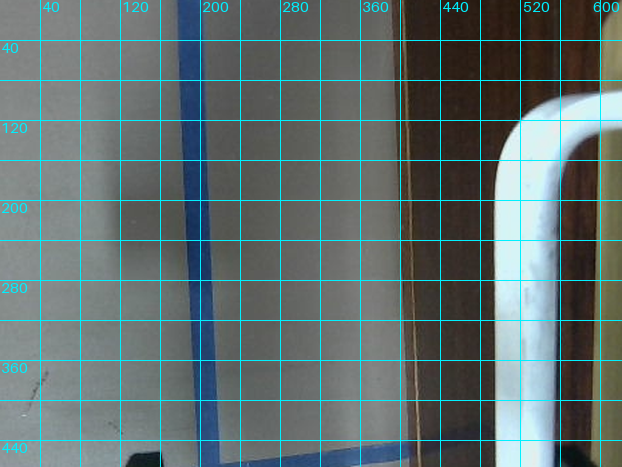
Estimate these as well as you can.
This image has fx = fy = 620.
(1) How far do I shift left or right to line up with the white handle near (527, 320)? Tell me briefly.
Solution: Best guess: 34 millimeters to the right.
